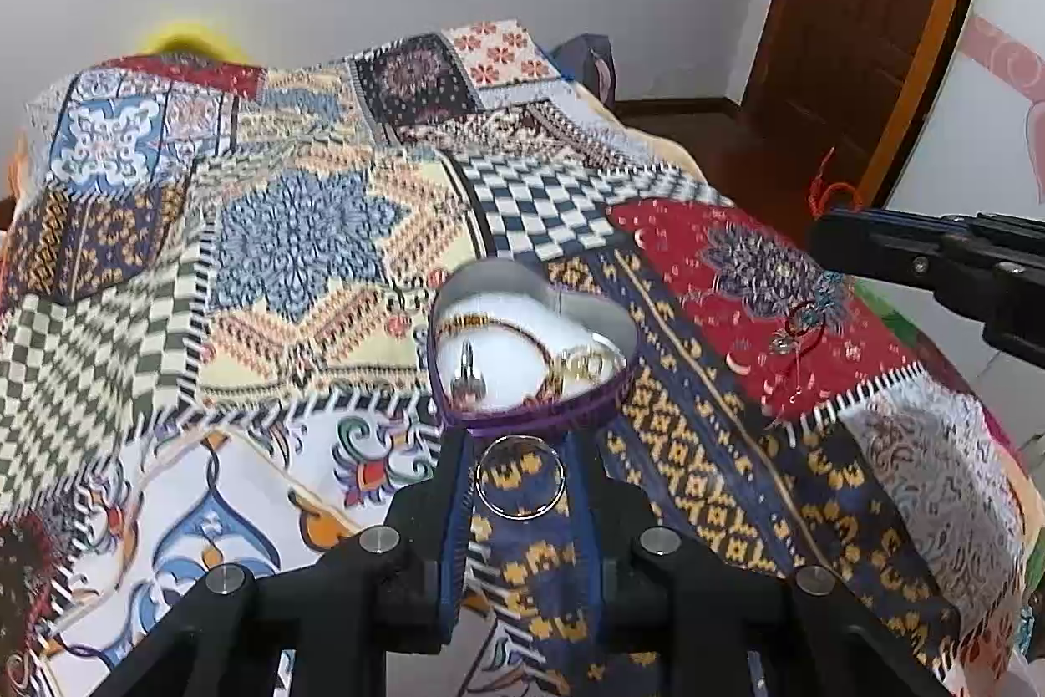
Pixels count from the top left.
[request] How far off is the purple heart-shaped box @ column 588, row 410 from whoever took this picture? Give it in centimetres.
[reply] 21.7 cm
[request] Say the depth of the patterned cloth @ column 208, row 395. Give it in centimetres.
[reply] 20.5 cm
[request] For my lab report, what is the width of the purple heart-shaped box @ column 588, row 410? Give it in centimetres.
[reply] 9.5 cm
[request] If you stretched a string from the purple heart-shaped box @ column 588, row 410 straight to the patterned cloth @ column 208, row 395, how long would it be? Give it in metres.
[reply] 0.175 m
